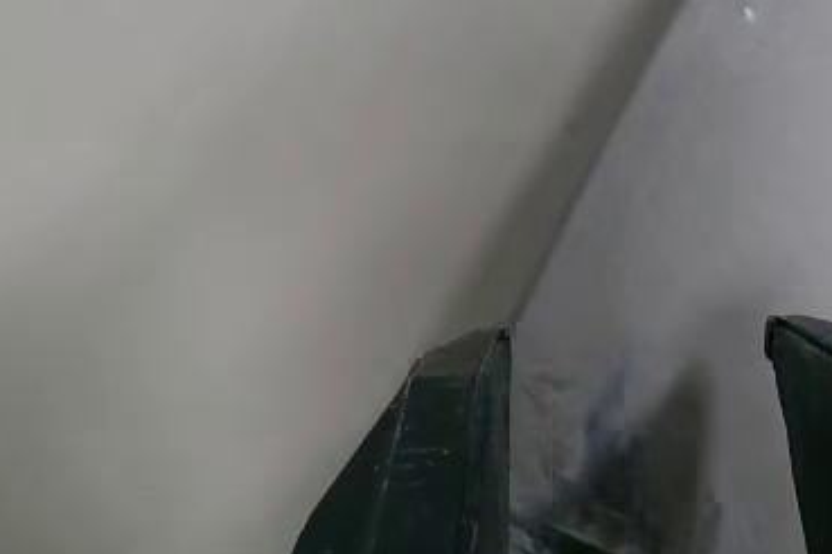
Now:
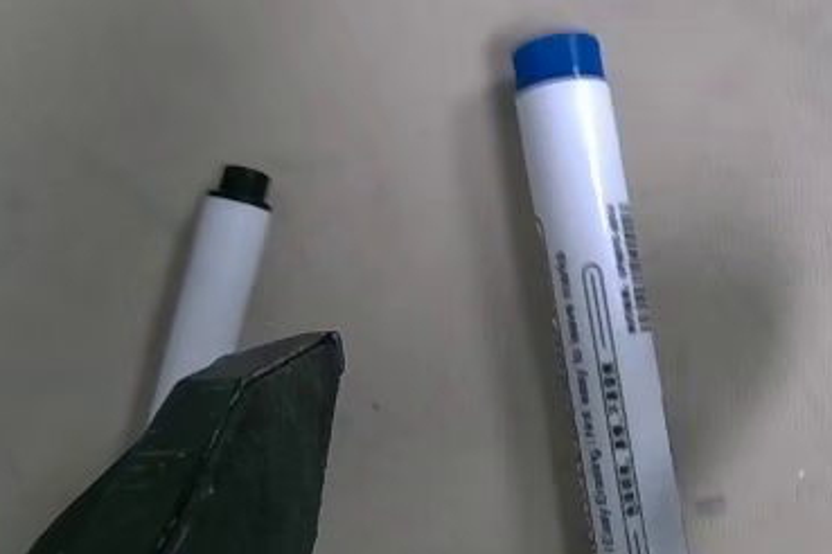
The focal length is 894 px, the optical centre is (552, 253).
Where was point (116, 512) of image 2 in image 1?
on the gripper
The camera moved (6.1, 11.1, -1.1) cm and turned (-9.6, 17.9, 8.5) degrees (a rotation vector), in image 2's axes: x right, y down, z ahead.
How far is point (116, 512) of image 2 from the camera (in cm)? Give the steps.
Same point in image 1: it moves with the camera, so can't triangulate
Estimated depth ≈ 6.3 cm
